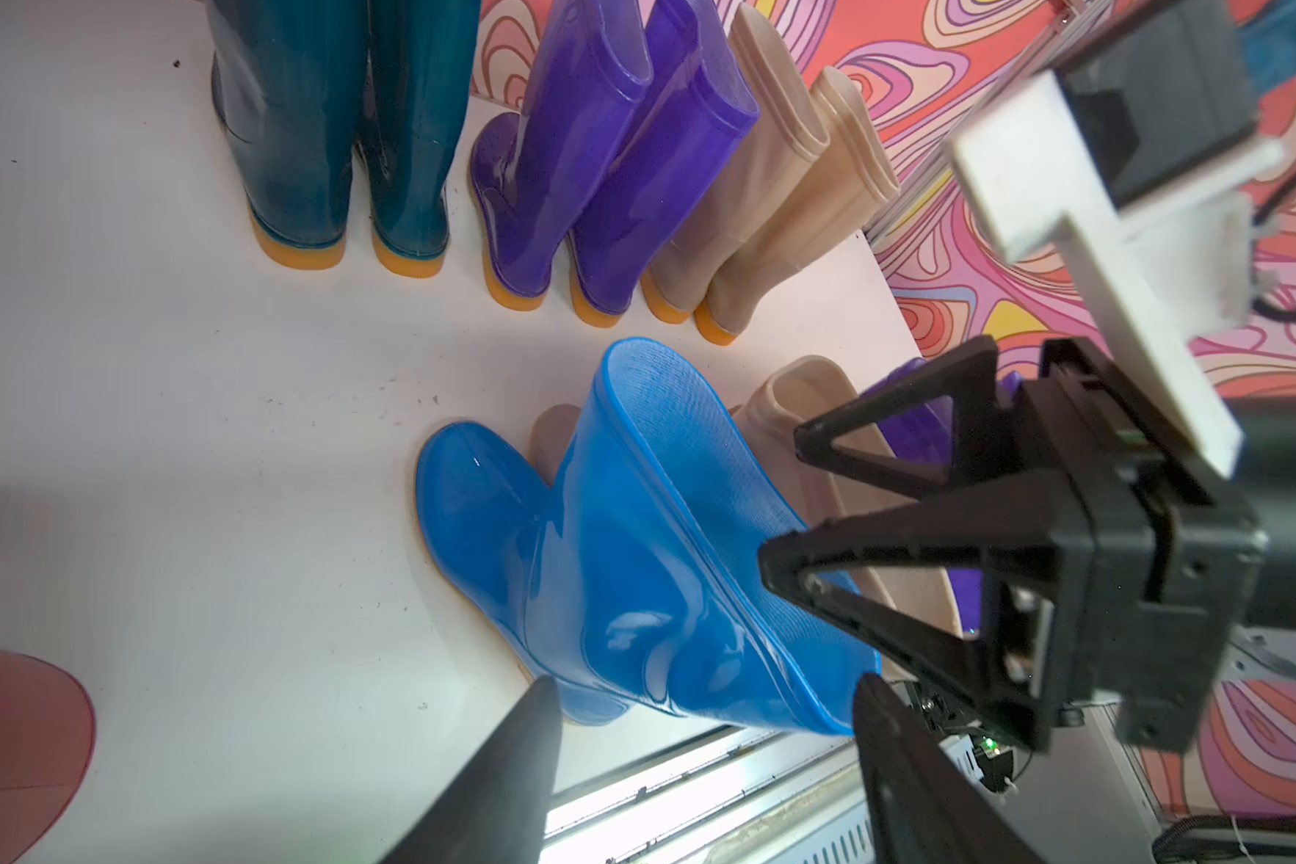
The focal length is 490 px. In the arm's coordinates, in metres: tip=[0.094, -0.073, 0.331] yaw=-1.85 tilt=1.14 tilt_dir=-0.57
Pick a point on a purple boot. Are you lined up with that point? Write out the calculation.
Purple boot: pixel (545, 152)
Going straight down, the gripper lands at: (449, 754)
Gap right in the picture ≈ -0.052 m, after correcting for the viewing angle (in raw pixels, the point is right of the landing spot)
Gap up in the picture ≈ 0.358 m
Picture right, in the arm's axes = (cos(yaw), sin(yaw)) = (cos(-1.85), sin(-1.85)) = (-0.276, -0.961)
Picture up, in the arm's axes = (-sin(yaw), cos(yaw)) = (0.961, -0.276)
Move = gap right * picture right + gap up * picture up = -0.052 * (-0.276, -0.961) + 0.358 * (0.961, -0.276) = (0.358, -0.049) m
Target = tip + move = (0.094, -0.073) + (0.358, -0.049) = (0.452, -0.122) m
Distance to move = sqrt(0.358^2 + (-0.049)^2) = 0.361 m
Lined up (within 0.02 m)? 0.361 >= 0.02, so no
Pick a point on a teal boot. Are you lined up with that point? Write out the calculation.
Teal boot: pixel (422, 23)
Going straight down, the gripper lands at: (449, 754)
Gap right in the picture ≈ -0.134 m
Gap up in the picture ≈ 0.330 m
Picture right, in the arm's axes = (cos(yaw), sin(yaw)) = (cos(-1.85), sin(-1.85)) = (-0.276, -0.961)
Picture up, in the arm's axes = (-sin(yaw), cos(yaw)) = (0.961, -0.276)
Move = gap right * picture right + gap up * picture up = -0.134 * (-0.276, -0.961) + 0.330 * (0.961, -0.276) = (0.354, 0.038) m
Target = tip + move = (0.094, -0.073) + (0.354, 0.038) = (0.448, -0.035) m
Distance to move = sqrt(0.354^2 + 0.038^2) = 0.356 m
Lined up (within 0.02 m)? 0.356 >= 0.02, so no
